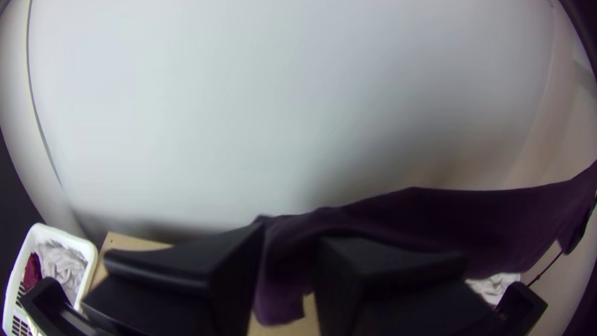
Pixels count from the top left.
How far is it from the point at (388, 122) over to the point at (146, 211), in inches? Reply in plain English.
Taking depth into account, the point at (388, 122) and the point at (146, 211) are 27.1 in apart.
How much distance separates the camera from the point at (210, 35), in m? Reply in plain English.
The point at (210, 35) appears at a camera distance of 0.307 m.
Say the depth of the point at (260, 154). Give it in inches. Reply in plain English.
Along the camera's viewing axis, the point at (260, 154) is 17.9 in out.
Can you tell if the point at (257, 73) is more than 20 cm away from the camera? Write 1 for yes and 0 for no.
1
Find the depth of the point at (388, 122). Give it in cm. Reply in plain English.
Looking through the camera, the point at (388, 122) is about 44.5 cm away.
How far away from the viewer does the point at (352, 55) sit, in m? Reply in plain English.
The estimated depth of the point at (352, 55) from the camera is 0.357 m.
